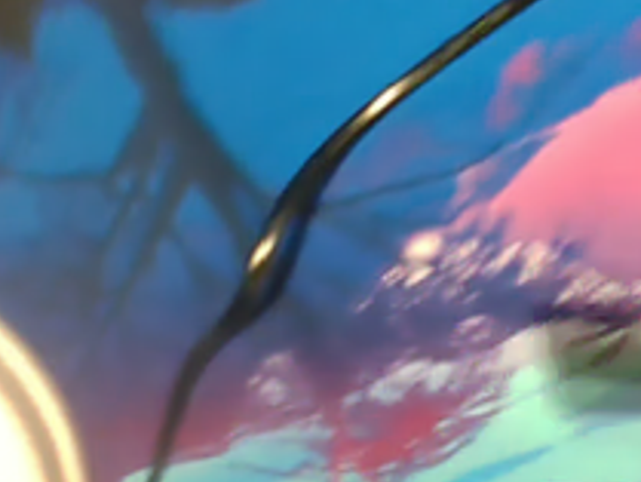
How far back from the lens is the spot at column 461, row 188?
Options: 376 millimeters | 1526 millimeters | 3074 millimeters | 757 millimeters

376 millimeters

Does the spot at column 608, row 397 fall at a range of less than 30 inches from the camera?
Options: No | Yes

Yes

